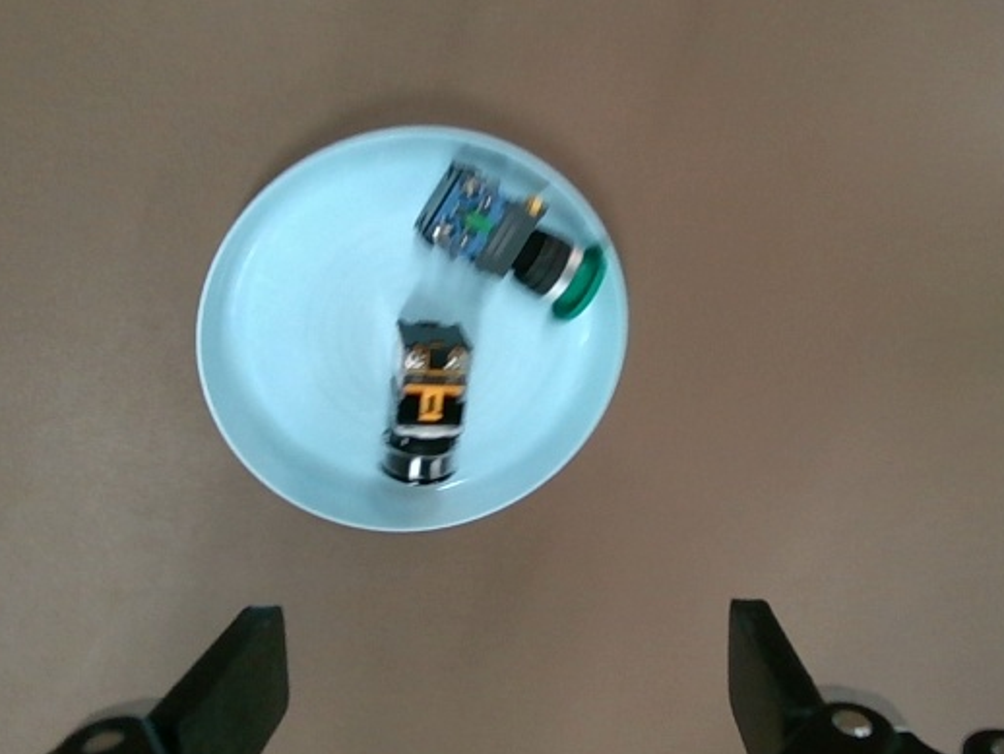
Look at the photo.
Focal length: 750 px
1. Does the light blue plate at pixel (322, 262) measure less than 4 in from side to side?
no
